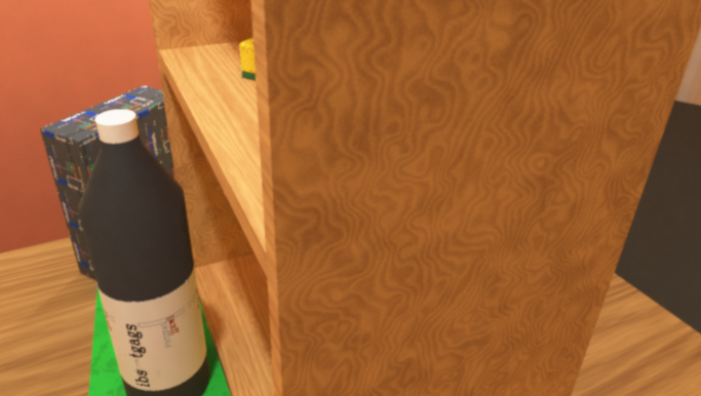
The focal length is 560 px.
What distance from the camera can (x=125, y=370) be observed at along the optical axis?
538mm

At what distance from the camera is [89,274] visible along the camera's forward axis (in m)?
0.732

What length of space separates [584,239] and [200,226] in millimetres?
476

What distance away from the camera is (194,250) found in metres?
0.721

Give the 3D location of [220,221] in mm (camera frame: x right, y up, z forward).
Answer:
(-169, -29, 715)

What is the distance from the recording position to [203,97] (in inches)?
18.50

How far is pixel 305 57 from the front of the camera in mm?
227

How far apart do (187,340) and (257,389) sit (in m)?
0.095

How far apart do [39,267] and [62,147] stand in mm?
223

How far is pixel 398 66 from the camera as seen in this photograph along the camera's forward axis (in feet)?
0.815

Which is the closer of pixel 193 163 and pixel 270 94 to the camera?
pixel 270 94

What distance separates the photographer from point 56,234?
43.20 inches

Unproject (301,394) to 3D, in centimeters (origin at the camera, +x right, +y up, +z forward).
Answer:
(-3.0, -11.7, 33.5)

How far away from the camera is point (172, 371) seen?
0.538m

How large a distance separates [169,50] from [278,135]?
0.392m

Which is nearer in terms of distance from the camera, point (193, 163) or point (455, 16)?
point (455, 16)
